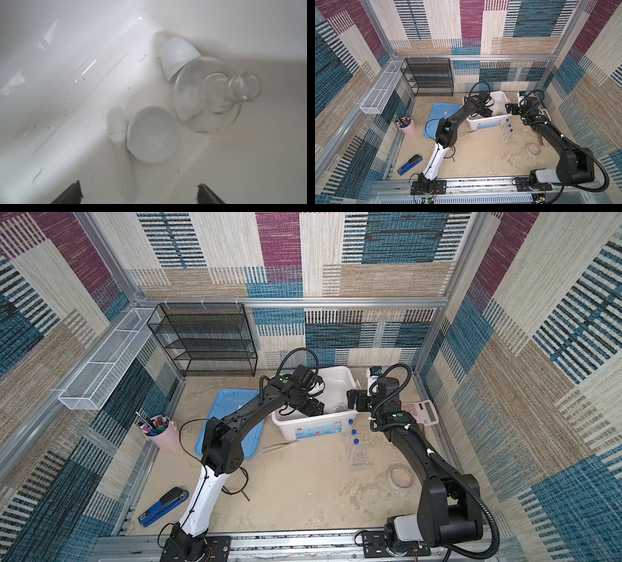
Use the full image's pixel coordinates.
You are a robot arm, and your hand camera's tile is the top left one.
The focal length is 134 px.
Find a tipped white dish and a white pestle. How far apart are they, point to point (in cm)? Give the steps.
Tipped white dish: pixel (177, 55), depth ~ 14.6 cm
White pestle: pixel (120, 145), depth ~ 16.1 cm
Offset across the image ~ 11.3 cm
Depth offset = 16.1 - 14.6 = 1.5 cm
Straight-line distance = sqrt(offset across the image**2 + depth offset**2) = sqrt(11.3**2 + 1.5**2) = 11.4 cm
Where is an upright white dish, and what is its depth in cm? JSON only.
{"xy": [152, 134], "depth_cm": 15.8}
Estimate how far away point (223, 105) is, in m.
0.128
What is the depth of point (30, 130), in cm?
15.9
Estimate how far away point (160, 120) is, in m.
0.158
